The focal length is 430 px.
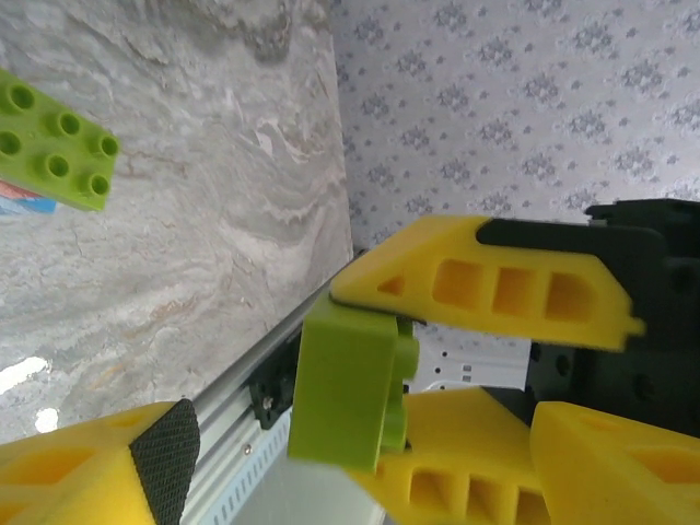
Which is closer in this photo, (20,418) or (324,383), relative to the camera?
(324,383)

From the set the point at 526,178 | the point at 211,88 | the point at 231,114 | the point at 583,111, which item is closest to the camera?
the point at 211,88

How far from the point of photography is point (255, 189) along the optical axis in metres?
0.45

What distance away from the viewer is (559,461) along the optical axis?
8.0 centimetres

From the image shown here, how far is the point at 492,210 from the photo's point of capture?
0.72 meters

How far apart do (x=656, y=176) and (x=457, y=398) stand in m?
0.66

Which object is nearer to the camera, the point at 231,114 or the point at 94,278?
the point at 94,278

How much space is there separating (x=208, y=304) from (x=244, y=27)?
0.904 feet

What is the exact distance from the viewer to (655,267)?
0.09 m

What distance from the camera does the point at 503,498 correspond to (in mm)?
95

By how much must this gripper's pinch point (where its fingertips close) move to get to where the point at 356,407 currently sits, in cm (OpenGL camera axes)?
(-0.1, 0.6, 0.7)

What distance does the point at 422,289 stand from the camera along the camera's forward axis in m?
0.10

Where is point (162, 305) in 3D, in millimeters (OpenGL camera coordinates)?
(-150, -33, -333)

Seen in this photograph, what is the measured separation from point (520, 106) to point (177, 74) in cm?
50.9

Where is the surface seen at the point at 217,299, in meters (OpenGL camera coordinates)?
(-0.128, -0.033, -0.397)

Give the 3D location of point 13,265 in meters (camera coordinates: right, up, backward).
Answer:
(-0.187, -0.001, -0.233)

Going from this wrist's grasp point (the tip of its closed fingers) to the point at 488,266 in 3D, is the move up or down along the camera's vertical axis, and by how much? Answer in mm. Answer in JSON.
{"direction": "up", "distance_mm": 34}

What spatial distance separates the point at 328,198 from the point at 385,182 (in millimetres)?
168

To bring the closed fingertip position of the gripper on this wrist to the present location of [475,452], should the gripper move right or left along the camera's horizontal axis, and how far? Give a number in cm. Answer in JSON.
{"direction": "right", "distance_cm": 2.7}

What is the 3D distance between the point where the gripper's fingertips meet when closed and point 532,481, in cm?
4.0

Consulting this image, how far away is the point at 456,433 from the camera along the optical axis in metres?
0.11

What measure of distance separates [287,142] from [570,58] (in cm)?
43.0

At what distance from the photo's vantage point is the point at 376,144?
743 millimetres

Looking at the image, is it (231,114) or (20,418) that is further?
(231,114)

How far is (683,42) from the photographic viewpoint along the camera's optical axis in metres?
0.56

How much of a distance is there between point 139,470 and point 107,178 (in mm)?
128

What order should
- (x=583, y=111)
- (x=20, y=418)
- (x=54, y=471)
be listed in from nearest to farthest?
(x=54, y=471) < (x=20, y=418) < (x=583, y=111)
